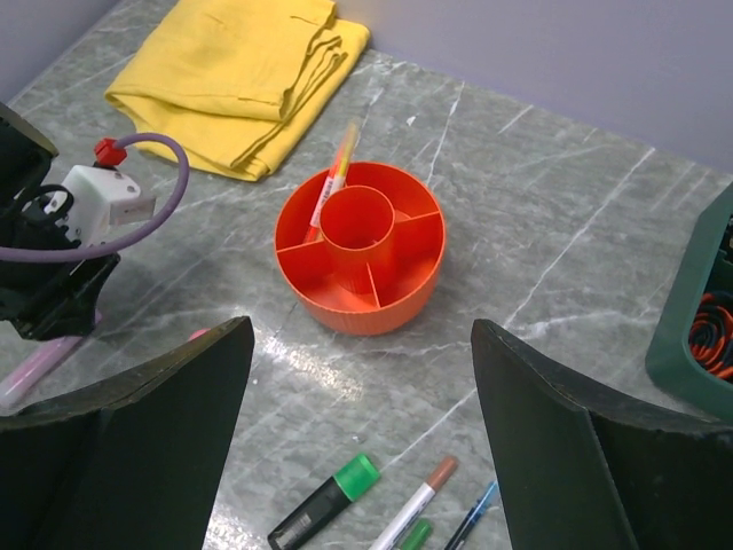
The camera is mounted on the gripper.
1. Is the tool tip closer to the blue-capped pen or the organiser seen at (364, 277)?
The organiser.
